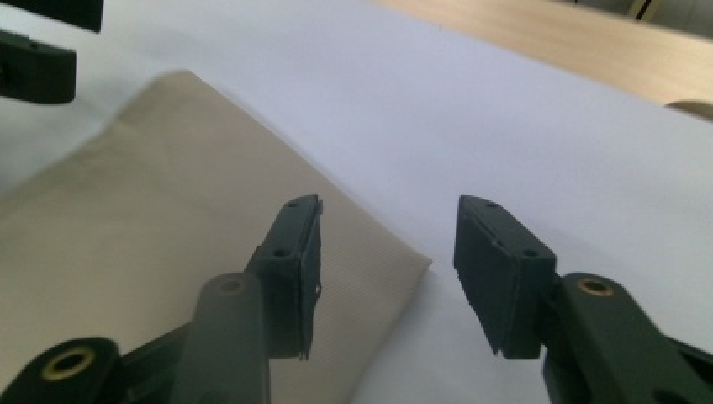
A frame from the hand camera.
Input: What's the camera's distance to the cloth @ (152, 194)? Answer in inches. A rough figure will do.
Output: 7 inches.
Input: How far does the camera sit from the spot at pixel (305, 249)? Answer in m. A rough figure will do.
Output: 0.08 meters.
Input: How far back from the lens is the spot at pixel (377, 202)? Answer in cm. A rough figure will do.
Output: 16 centimeters.
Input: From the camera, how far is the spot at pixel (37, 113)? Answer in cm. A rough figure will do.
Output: 21 centimeters.
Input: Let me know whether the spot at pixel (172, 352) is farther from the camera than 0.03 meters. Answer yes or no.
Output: Yes.
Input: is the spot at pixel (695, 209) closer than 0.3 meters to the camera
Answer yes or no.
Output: Yes.
